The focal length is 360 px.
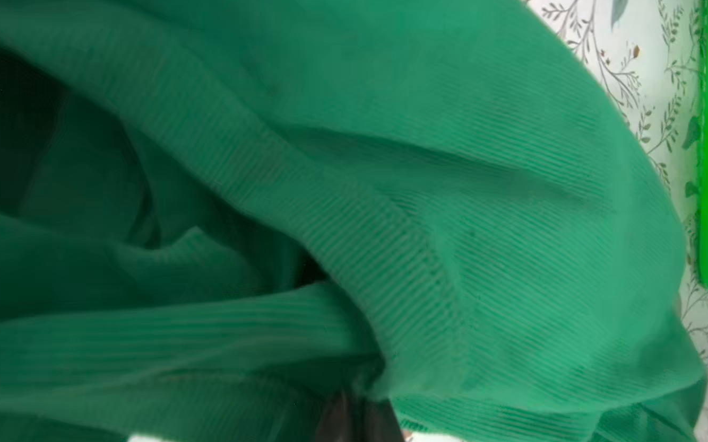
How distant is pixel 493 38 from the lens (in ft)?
0.363

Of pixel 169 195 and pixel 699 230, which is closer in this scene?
pixel 169 195

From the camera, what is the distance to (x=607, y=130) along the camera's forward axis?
12.1cm

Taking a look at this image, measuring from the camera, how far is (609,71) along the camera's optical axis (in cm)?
20.3

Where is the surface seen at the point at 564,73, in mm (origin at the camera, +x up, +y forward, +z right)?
(47, 117, 71)

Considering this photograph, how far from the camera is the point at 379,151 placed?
101mm

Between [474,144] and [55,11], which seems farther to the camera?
[474,144]

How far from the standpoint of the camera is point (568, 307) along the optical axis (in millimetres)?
115

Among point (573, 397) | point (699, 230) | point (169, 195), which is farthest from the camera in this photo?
point (699, 230)

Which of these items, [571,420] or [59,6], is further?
[571,420]

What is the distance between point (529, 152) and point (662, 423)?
139 millimetres

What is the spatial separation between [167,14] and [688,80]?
329 millimetres

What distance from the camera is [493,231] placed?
0.100m

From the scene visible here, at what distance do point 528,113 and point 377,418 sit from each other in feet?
0.308

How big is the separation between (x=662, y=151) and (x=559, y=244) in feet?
0.655

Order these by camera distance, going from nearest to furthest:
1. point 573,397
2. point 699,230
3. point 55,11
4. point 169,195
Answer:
point 55,11, point 169,195, point 573,397, point 699,230

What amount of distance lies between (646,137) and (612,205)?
15.4 centimetres

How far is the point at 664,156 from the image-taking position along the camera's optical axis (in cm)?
23.7

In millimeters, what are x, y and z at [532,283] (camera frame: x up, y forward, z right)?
(-17, 105, 53)

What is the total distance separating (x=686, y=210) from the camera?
253 mm

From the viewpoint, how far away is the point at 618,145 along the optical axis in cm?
12.4

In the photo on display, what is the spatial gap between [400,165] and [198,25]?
62 millimetres

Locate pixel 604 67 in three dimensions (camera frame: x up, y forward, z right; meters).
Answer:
(0.084, 0.201, 0.146)
